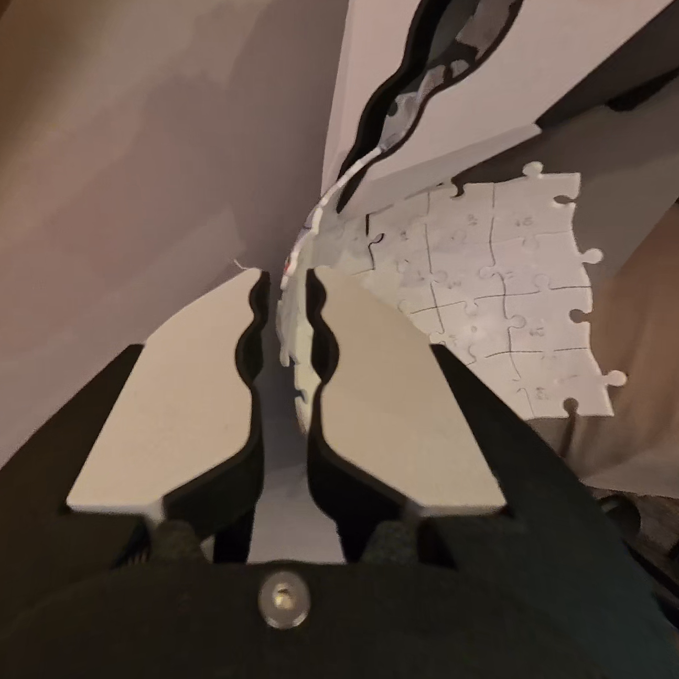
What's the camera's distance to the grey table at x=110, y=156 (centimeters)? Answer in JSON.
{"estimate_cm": 13.7}
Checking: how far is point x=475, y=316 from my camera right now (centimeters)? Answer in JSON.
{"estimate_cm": 18.1}
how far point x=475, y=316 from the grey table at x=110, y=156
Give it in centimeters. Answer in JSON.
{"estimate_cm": 15.3}
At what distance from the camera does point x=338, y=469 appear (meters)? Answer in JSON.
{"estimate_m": 0.070}
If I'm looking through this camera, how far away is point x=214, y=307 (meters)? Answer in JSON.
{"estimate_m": 0.102}
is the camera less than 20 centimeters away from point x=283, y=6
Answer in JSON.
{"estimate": true}
